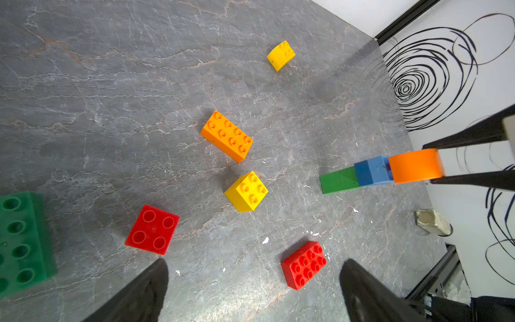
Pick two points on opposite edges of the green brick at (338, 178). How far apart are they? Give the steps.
True size ≈ 3.1 cm
Edge pixels: (336, 171), (341, 190)
Apparent size = √((341 − 336)² + (190 − 171)²) = 20 px
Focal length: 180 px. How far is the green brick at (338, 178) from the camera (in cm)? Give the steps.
Distance = focal length × true size / apparent size = 180 × 3.1 / 20 = 27.9 cm
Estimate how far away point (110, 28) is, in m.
0.208
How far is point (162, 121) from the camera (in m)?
0.213
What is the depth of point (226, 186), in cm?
23.4
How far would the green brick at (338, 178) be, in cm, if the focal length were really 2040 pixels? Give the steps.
Distance = focal length × true size / apparent size = 2040 × 3.1 / 20 = 316.2 cm
